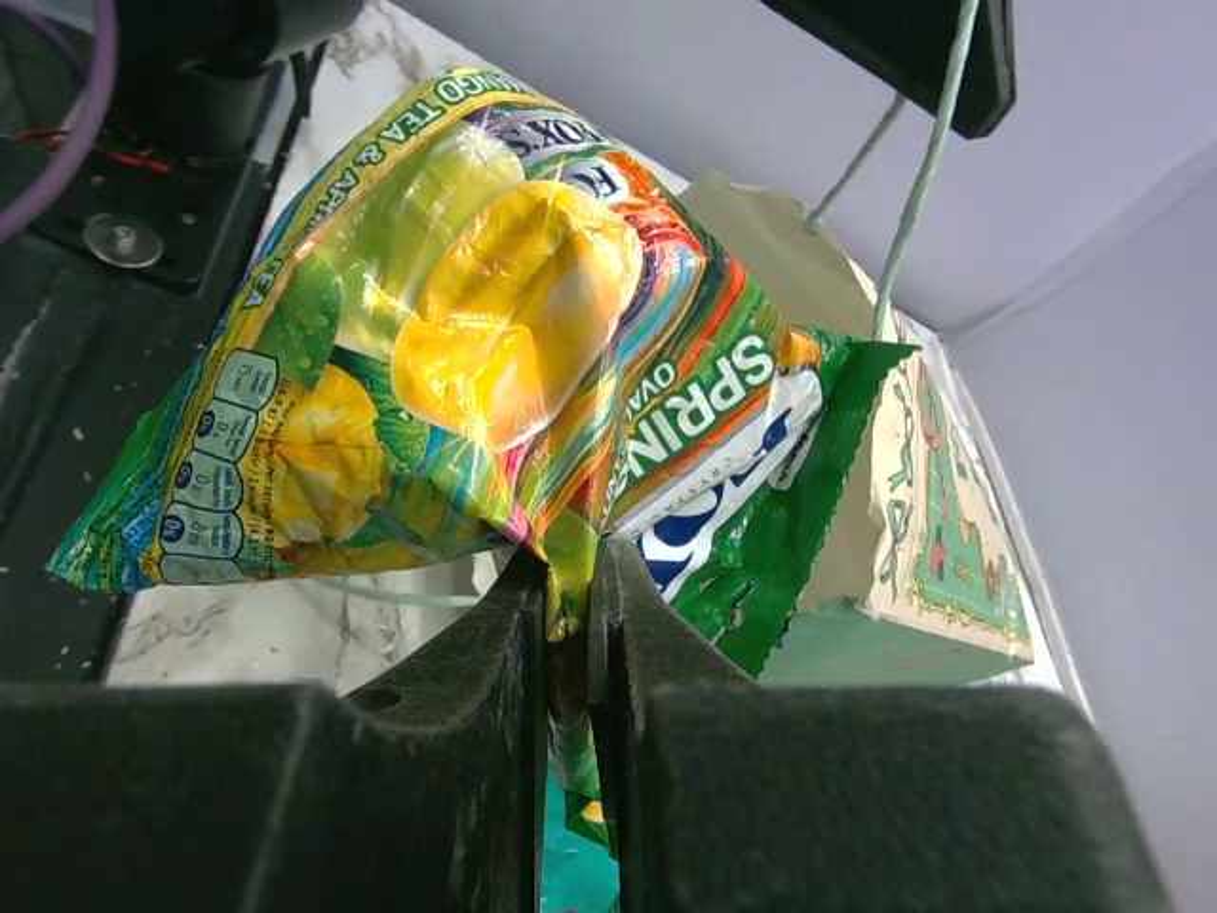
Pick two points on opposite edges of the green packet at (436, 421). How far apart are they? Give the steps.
Physical size ≈ 12.2 cm
Edges: (239, 293), (774, 641)
Apparent size = √((774 − 239)² + (641 − 293)²) = 638 px
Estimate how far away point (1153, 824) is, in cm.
60.4
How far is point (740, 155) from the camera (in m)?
0.715
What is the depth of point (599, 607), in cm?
10.5
